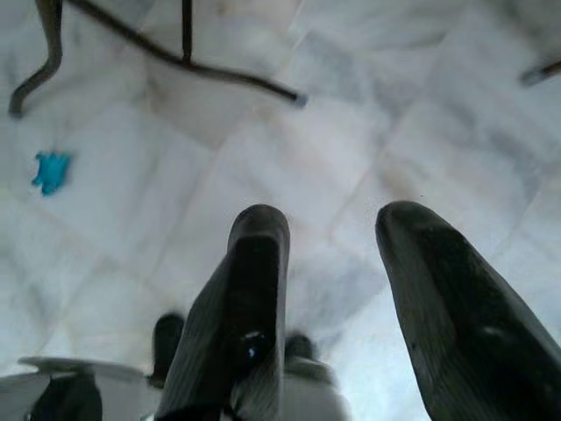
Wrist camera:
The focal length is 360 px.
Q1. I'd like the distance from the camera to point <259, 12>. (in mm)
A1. 800 millimetres

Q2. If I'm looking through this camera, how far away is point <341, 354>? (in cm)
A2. 63.7 centimetres

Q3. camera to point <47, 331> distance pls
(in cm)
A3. 66.5 centimetres

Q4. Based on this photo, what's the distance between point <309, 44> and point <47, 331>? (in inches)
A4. 30.7 inches

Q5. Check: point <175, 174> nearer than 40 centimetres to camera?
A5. No

